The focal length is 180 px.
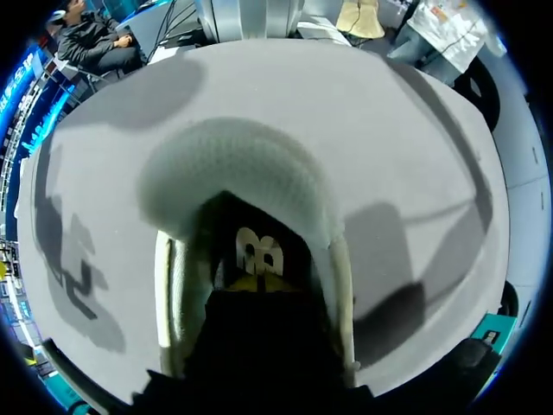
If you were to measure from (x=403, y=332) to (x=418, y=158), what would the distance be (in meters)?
0.21

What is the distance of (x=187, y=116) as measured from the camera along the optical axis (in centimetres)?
15.7

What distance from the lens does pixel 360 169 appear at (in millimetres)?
156

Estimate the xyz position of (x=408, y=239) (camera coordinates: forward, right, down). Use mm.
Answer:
(148, 143, 33)

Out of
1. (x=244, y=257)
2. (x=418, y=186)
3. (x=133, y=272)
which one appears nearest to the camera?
(x=244, y=257)

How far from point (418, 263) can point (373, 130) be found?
15.4 cm

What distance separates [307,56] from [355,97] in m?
0.09

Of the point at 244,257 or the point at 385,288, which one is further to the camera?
the point at 385,288

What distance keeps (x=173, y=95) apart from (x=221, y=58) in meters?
0.08

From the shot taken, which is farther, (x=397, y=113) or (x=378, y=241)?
(x=397, y=113)

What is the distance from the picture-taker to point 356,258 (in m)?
0.14

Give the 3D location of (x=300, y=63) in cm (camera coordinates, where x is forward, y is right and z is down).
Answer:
(17.5, 3.7, -17.9)

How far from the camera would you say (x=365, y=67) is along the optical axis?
0.18 metres

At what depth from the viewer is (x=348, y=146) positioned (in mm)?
159

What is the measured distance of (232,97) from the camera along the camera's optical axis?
0.16m

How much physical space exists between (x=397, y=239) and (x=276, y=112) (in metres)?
0.17

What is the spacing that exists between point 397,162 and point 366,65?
167 millimetres

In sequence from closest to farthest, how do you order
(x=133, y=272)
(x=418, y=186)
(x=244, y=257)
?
(x=244, y=257)
(x=133, y=272)
(x=418, y=186)

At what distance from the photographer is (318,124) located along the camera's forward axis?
0.528 feet

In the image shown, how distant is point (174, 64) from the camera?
170 mm

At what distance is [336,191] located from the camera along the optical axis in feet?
0.50

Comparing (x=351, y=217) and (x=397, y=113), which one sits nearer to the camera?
(x=351, y=217)

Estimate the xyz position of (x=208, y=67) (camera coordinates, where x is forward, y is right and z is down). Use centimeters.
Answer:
(16.9, -7.7, -17.4)
